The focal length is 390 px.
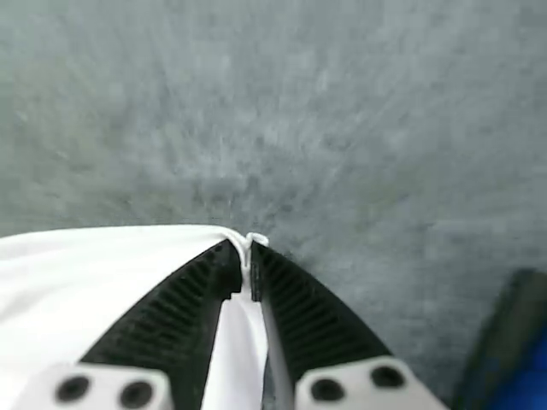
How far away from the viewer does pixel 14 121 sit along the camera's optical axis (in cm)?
14.1

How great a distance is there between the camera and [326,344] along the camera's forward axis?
88 mm

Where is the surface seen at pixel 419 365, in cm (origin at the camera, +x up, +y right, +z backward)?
(-6.8, 6.2, -16.1)

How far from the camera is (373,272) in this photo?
15.2 cm

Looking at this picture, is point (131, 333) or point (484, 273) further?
point (484, 273)

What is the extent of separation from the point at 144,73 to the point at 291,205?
70 mm

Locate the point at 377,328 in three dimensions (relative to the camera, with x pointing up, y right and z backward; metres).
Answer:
(-0.052, 0.044, -0.157)

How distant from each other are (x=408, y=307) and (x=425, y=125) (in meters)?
0.071

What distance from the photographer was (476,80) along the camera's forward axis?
134mm

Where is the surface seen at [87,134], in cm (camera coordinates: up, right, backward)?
(2.4, -6.5, -14.1)

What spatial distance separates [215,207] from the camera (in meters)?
0.147

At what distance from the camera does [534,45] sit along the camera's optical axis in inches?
5.14

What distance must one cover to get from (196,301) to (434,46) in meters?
0.112

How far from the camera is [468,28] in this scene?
130mm

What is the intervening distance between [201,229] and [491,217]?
0.359ft

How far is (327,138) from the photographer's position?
14.0 cm

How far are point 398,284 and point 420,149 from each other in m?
0.053

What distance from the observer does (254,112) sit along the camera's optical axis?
138 mm

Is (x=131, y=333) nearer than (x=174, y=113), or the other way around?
(x=131, y=333)

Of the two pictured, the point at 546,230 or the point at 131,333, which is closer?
the point at 131,333
